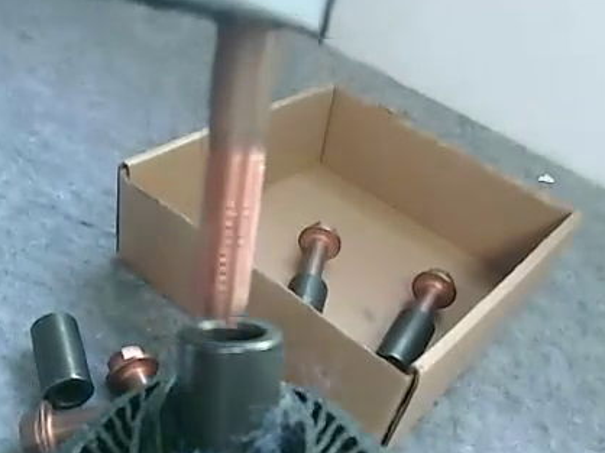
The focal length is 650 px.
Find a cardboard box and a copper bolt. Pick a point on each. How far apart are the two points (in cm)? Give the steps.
Cardboard box: pixel (414, 206), depth ~ 35.5 cm
Copper bolt: pixel (130, 365), depth ~ 23.8 cm
Difference across the image ~ 14.8 cm
Depth difference = 35.5 - 23.8 = 11.7 cm
Distance = sqrt(difference across the image**2 + depth difference**2) = sqrt(14.8**2 + 11.7**2) = 18.9 cm
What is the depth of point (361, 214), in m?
0.356
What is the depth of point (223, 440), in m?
0.105
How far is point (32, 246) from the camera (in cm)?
29.7
